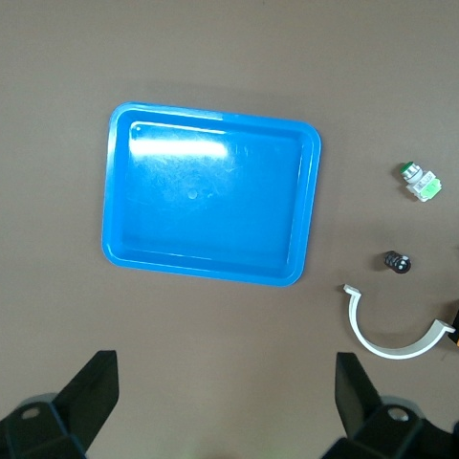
**Question:** I need the width of the blue tray at pixel (209, 191).
(1) 67.3 centimetres
(2) 47.0 centimetres
(3) 32.8 centimetres
**Answer:** 3

**Question:** At what distance from the camera does the blue tray at pixel (209, 191) appear?
(1) 196.1 centimetres
(2) 109.8 centimetres
(3) 61.5 centimetres
(4) 350.3 centimetres
**Answer:** 3

